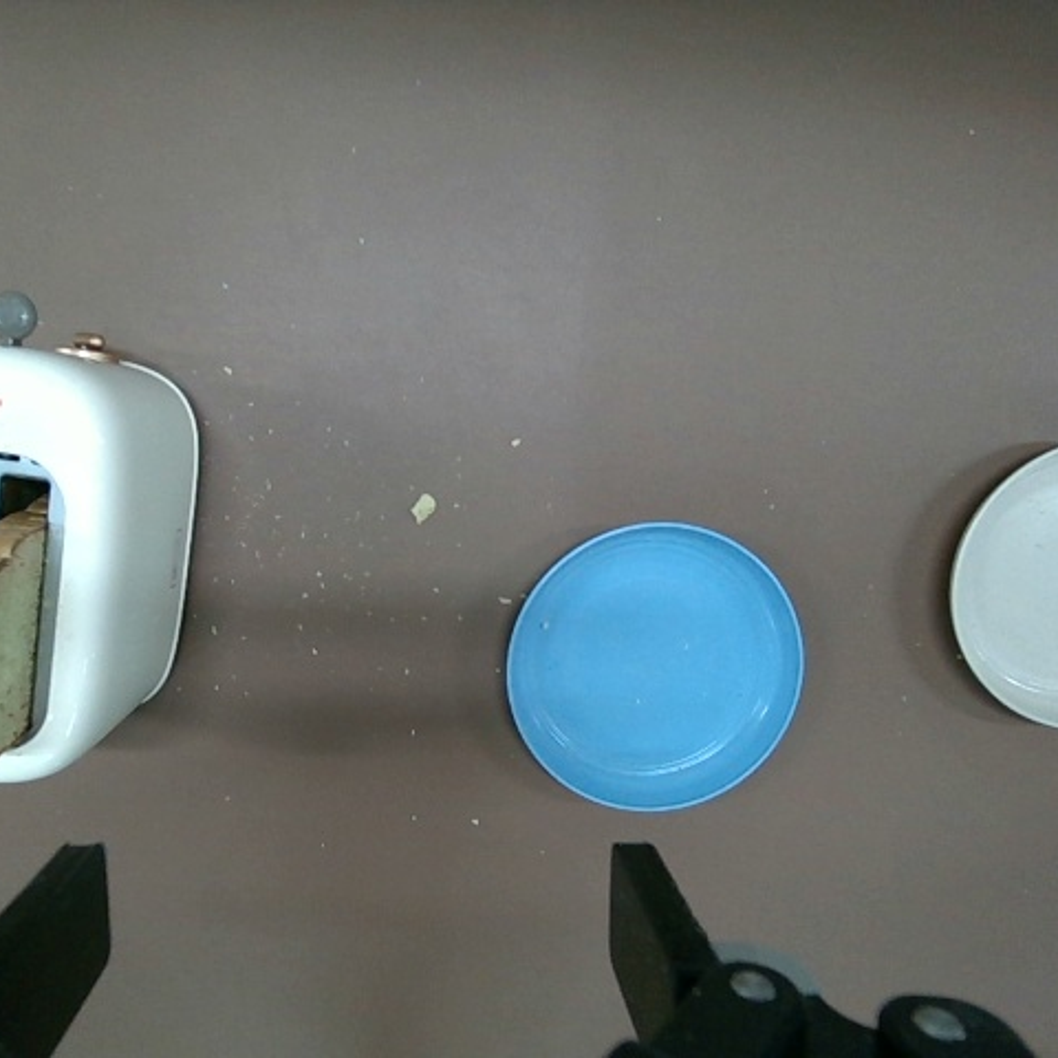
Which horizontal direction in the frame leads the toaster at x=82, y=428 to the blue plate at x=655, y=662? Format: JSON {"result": "right"}
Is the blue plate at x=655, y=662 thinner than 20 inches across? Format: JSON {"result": true}
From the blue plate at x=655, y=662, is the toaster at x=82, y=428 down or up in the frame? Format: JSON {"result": "up"}
